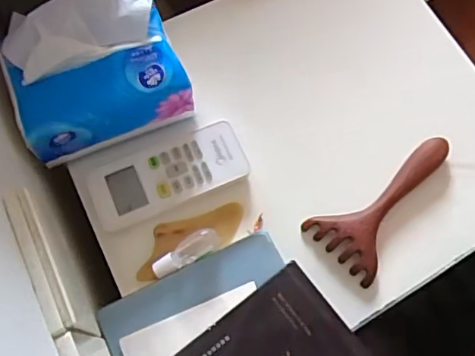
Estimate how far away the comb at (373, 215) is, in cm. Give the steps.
Opposite edges: (447, 140), (337, 260)
Actual span ≈ 13.3 cm
Span in pixels = √((447 - 337)² + (260 - 140)²) = 163 px
Focal length ≈ 530 px
Distance = focal length · actual span / span in pixels = 530 · 13.3 / 163 = 43.2 cm
